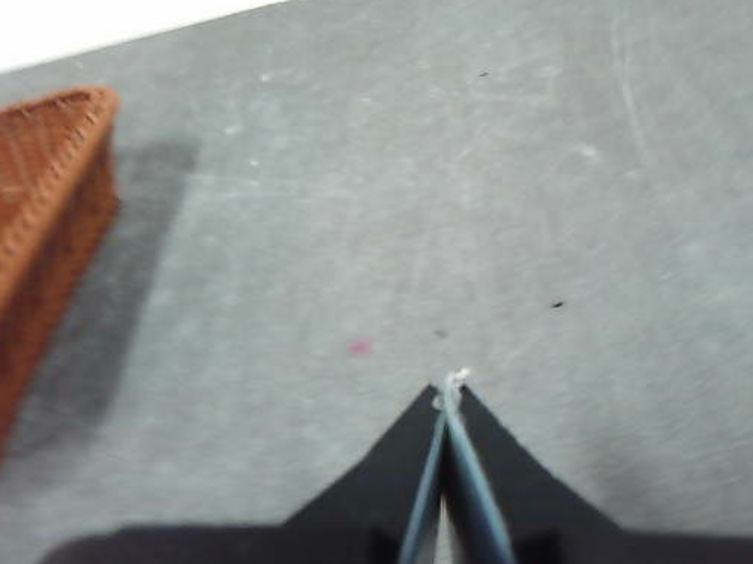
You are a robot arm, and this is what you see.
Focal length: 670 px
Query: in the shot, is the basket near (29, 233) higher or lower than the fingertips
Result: higher
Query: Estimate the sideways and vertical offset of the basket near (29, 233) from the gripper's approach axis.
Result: 19.2cm left, 2.4cm down
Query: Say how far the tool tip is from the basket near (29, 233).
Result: 26.3cm
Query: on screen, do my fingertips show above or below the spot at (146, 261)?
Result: below
